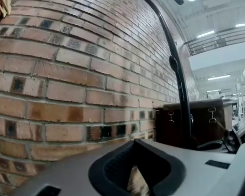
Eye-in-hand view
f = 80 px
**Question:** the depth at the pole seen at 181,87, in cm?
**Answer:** 16.9 centimetres

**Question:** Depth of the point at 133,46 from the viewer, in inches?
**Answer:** 17.0 inches

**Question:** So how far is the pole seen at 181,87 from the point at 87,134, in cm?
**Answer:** 31.3 centimetres

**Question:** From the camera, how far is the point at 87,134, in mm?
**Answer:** 243 millimetres

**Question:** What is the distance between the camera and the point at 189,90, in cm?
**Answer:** 140.1 centimetres

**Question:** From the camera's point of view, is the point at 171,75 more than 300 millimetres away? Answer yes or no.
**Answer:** Yes

